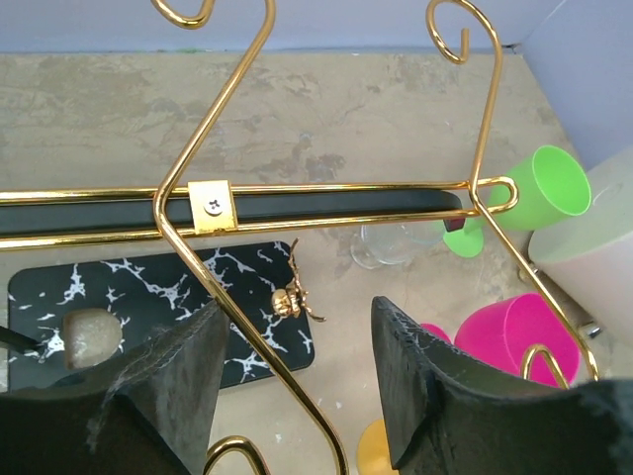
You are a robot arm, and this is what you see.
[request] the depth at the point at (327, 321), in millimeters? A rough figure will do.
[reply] 442 millimetres.
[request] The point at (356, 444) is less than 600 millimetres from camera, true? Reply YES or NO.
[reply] YES.
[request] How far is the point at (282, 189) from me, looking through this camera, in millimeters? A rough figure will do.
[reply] 154 millimetres.
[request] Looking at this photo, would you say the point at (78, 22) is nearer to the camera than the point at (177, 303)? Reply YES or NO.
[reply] NO.
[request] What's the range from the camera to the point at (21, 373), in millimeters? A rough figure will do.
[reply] 313 millimetres.
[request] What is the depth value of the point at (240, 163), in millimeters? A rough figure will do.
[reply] 472 millimetres.
